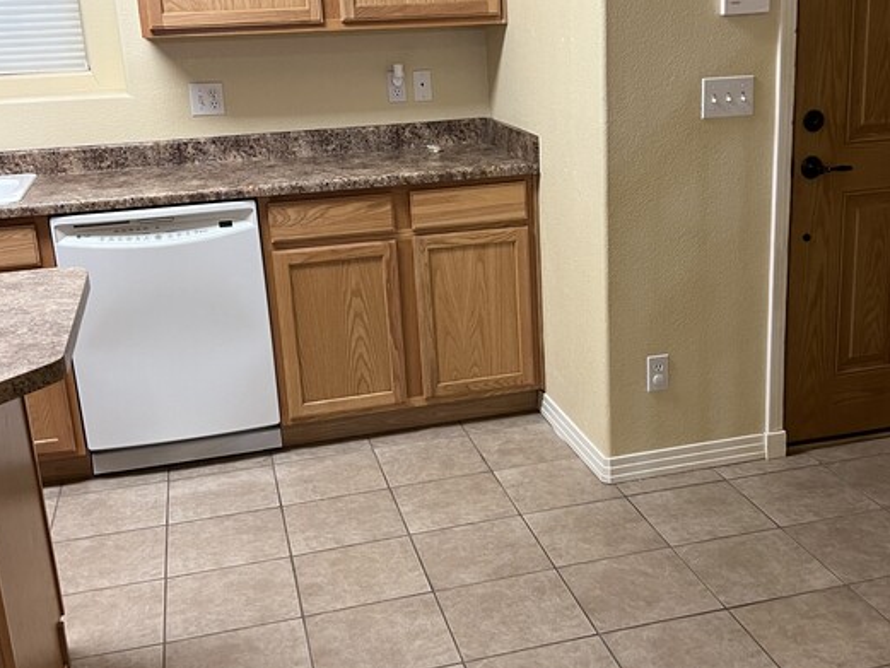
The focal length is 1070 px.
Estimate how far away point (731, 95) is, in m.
3.057
